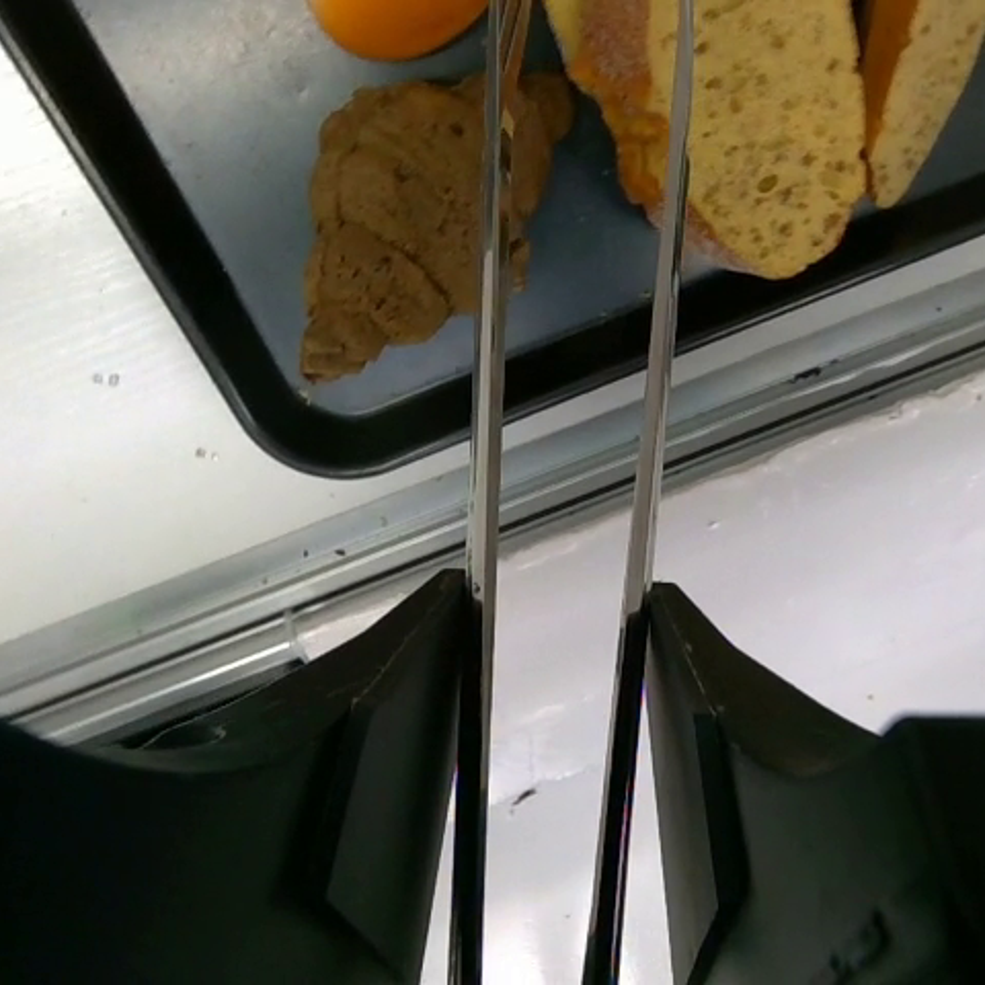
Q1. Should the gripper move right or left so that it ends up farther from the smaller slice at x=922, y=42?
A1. left

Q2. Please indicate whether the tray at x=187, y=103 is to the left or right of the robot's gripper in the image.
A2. left

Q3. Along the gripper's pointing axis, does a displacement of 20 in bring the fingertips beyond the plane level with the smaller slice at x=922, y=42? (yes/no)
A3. yes

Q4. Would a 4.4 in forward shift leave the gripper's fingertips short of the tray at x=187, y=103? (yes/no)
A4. yes

